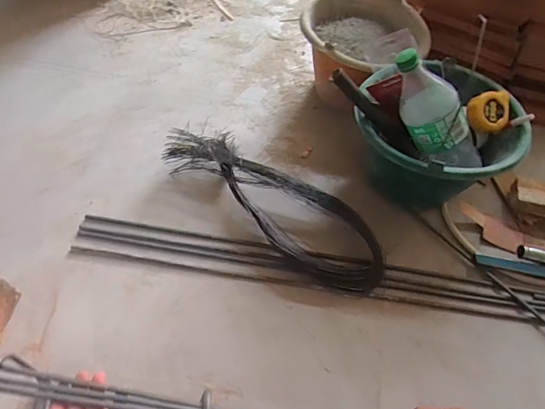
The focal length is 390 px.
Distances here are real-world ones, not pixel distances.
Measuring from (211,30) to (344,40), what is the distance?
392 mm

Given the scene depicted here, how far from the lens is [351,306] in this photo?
25.02 inches

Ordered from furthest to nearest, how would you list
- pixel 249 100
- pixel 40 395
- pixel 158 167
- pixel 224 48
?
pixel 224 48 → pixel 249 100 → pixel 158 167 → pixel 40 395

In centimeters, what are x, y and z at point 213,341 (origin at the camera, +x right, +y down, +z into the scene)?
(-9.3, 21.4, 60.9)

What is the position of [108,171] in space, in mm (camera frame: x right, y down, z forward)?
(-326, -65, 771)

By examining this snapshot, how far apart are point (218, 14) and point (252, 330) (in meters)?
0.821

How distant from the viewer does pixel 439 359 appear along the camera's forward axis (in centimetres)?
61.7

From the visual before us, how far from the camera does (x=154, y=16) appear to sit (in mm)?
1015

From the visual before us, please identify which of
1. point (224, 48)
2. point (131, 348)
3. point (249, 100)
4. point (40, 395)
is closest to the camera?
point (40, 395)

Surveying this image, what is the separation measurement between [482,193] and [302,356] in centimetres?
47.9

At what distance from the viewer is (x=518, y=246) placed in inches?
27.64

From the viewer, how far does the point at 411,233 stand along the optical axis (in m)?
0.713

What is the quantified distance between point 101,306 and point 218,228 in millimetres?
233

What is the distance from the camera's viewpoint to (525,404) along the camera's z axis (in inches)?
23.18

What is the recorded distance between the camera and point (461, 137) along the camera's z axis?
1.920ft

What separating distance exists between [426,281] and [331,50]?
45.1cm

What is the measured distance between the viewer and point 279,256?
0.668m

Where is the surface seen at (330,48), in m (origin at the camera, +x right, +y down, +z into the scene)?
(0.108, -0.289, 0.717)

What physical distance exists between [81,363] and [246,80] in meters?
0.659

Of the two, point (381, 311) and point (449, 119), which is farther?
point (381, 311)

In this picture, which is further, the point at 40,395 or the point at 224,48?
the point at 224,48

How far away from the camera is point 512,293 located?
665mm
